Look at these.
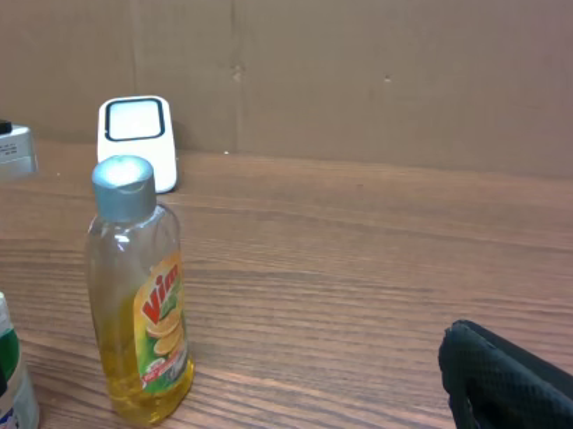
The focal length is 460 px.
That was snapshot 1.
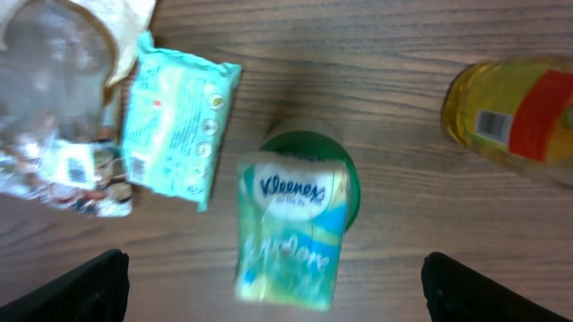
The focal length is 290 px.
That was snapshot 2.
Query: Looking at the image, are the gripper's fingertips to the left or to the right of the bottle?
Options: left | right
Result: left
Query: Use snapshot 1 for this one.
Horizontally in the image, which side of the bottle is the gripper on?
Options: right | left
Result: right
